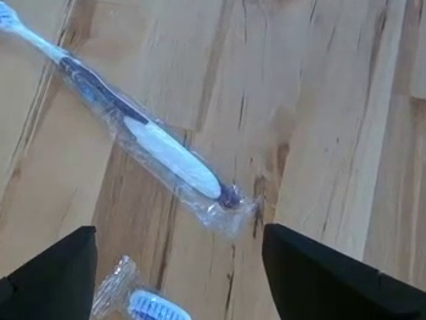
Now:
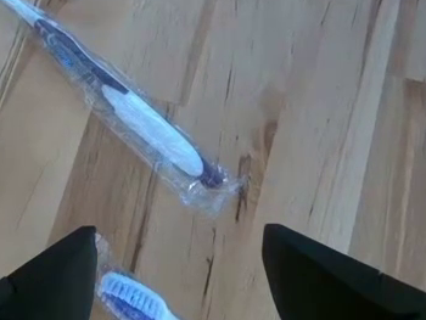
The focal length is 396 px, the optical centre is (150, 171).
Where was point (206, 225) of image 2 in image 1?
[225, 244]
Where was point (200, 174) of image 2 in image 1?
[218, 196]
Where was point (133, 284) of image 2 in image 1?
[160, 300]
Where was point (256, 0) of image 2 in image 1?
[264, 29]
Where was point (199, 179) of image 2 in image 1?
[217, 201]
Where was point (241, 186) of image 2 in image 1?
[257, 206]
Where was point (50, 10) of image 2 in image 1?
[73, 47]
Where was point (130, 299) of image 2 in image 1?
[158, 315]
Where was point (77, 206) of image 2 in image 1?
[105, 229]
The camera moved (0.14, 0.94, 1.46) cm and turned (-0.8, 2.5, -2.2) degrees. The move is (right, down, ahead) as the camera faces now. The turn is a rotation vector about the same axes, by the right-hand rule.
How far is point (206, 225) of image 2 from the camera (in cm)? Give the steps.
In image 1: (225, 244)
Lens distortion: small
Without the rotation = (225, 244) rotated by (0.8, -2.5, 2.2) degrees = (204, 240)
Disparity in y = 240 - 225 = 15 px
Pixels from centre = 240 - 171 = 69 px
Depth = (focal length * move down - pixels from centre * move ahead) / disparity = (396 * 0.94 - 69 * 1.46) / 15 = (372.24 - 100.74) / 15 = 271.5 / 15 = 18.1 cm
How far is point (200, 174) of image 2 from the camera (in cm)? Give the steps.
In image 1: (218, 196)
Lens distortion: small
Without the rotation = (218, 196) rotated by (0.8, -2.5, 2.2) degrees = (199, 193)
Disparity in y = 193 - 174 = 19 px
Pixels from centre = 193 - 171 = 22 px
Depth = (focal length * move down - pixels from centre * move ahead) / disparity = (396 * 0.94 - 22 * 1.46) / 19 = (372.24 - 32.12) / 19 = 340.12 / 19 = 17.9 cm
